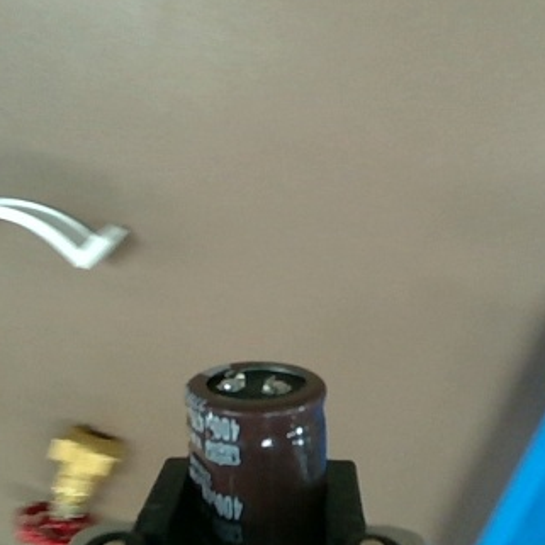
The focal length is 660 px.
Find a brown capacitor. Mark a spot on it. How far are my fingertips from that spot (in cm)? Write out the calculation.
Where the fingertips would meet: pixel (257, 519), depth ~ 16.4 cm
Brown capacitor: pixel (257, 437), depth ~ 12.8 cm
Forward = object depth - fingertip depth = 12.8 - 16.4 = -3.6 cm
Right of the fingertips ~ 0.2 cm
Down from the fingertips ~ -3.0 cm
Straight-line distance = sqrt(forward**2 + right**2 + down**2) = sqrt((-3.6)**2 + 0.2**2 + (-3.0)**2) = 4.7 cm
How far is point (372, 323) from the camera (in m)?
0.39
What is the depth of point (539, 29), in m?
0.34
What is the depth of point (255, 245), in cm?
38.7
